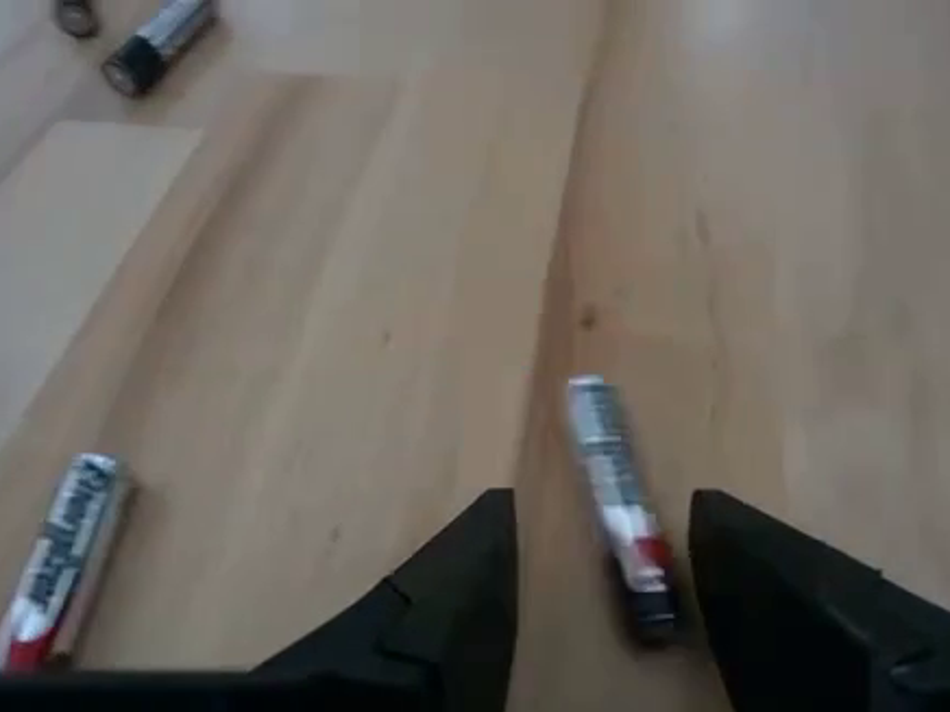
depth from camera for the copper-and-black battery at (138,64)
No need to be exact.
18 cm
What's the planar correction from the current tool axis to the copper-and-black battery at (138,64)? No need to be exact.
12 cm to the left / 8 cm up
